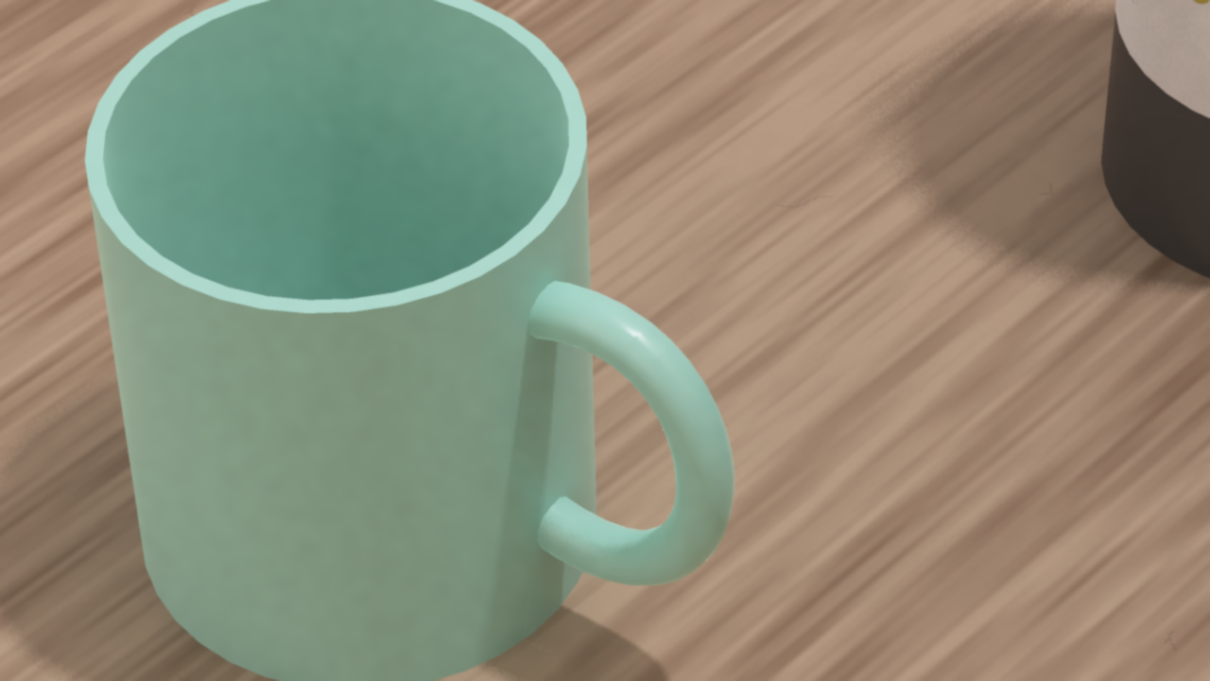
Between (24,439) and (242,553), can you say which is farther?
(24,439)

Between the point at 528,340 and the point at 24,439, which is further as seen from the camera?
the point at 24,439

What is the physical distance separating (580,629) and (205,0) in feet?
0.648

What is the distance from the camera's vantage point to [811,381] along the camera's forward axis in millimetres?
743

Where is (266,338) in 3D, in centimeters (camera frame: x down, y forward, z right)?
(0.0, 62.9, -5.5)

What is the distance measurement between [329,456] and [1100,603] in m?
0.149

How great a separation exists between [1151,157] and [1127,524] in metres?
0.081

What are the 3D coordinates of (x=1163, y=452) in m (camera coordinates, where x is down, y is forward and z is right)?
(0.021, 0.728, 0.105)

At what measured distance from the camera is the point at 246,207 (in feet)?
2.330

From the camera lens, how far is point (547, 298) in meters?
0.644

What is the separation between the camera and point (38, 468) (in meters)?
0.730

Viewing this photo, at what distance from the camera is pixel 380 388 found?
0.637m

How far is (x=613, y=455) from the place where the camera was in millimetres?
730

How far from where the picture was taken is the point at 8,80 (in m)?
0.811

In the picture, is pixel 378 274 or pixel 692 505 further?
pixel 378 274

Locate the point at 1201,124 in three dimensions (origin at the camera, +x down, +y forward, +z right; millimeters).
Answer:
(-41, 738, 114)

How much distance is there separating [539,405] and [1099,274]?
151 mm

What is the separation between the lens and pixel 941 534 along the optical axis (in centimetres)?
71.4

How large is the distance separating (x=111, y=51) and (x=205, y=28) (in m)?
0.144

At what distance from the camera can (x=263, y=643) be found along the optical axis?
686 millimetres

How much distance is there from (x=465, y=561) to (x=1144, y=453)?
13.9 centimetres
